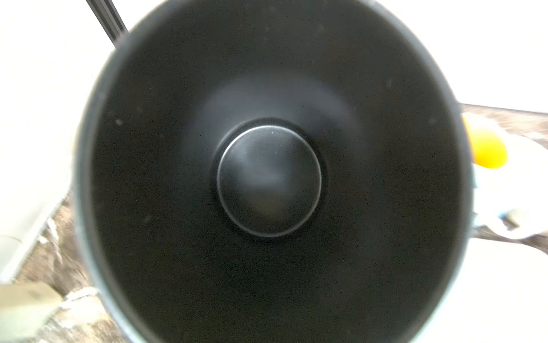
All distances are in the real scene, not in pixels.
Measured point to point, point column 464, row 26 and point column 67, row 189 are 76.1 cm apart.
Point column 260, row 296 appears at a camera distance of 7.8 cm.
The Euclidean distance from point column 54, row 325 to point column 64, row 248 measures 8.7 cm.
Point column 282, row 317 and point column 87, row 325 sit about 31.0 cm from each other.
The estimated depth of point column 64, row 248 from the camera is 27.0 cm.
